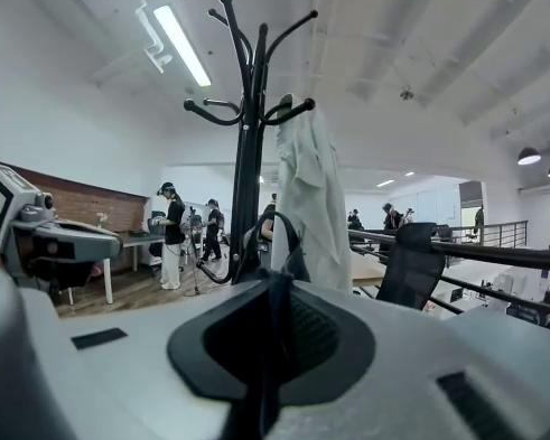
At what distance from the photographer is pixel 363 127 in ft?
8.759

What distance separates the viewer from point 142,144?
2335mm

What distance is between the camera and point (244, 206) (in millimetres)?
313

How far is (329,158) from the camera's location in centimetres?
36.8

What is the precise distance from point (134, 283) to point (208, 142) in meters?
2.765

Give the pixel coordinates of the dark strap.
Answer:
(276, 240)

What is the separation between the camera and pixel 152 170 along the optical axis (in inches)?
105.58

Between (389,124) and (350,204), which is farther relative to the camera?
(350,204)

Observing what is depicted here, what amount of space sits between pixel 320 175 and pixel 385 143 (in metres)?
3.371

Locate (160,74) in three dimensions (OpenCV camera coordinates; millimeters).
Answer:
(-1708, -2081, 1638)

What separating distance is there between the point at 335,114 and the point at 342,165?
99.4 cm

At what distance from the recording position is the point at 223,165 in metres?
3.014

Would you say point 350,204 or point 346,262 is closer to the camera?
point 346,262

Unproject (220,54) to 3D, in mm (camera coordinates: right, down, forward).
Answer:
(-800, -2333, 1662)

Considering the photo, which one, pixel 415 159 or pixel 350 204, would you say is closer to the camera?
pixel 415 159

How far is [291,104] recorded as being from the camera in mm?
345

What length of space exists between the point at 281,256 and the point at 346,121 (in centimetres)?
329.3

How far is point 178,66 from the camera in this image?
1.577 meters
